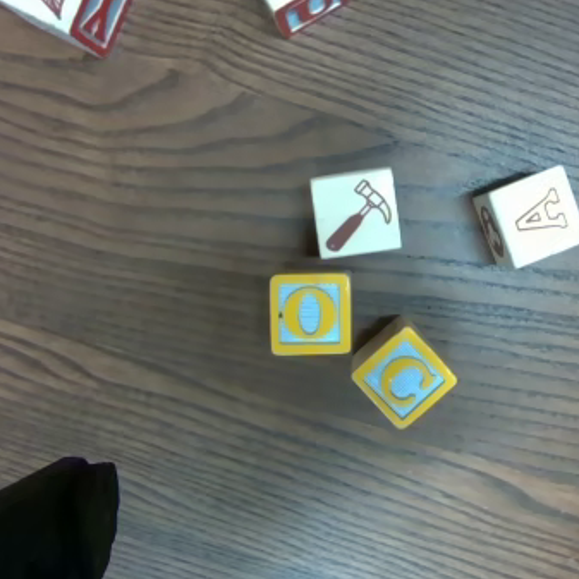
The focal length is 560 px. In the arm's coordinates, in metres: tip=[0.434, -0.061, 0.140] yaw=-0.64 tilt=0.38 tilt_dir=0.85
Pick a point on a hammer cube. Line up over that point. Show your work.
Hammer cube: pixel (356, 215)
Where the gripper would land: (361, 360)
Offset right in the picture ≈ -0.001 m
Offset up in the picture ≈ 0.054 m
Picture right, in the arm's axes = (cos(yaw), sin(yaw)) = (cos(-0.64), sin(-0.64)) = (0.802, -0.597)
Picture up, in the arm's axes = (-sin(yaw), cos(yaw)) = (0.597, 0.802)
Move = offset right × picture right + offset up × picture up = -0.001 × (0.802, -0.597) + 0.054 × (0.597, 0.802) = (0.031, 0.044) m
New position = tip + move = (0.434, -0.061) + (0.031, 0.044) = (0.465, -0.017) m
Length of the move = √(0.031² + 0.044²) = 0.054 m
Already lined up (within 0.02 m)? 0.054 ≥ 0.02, so no
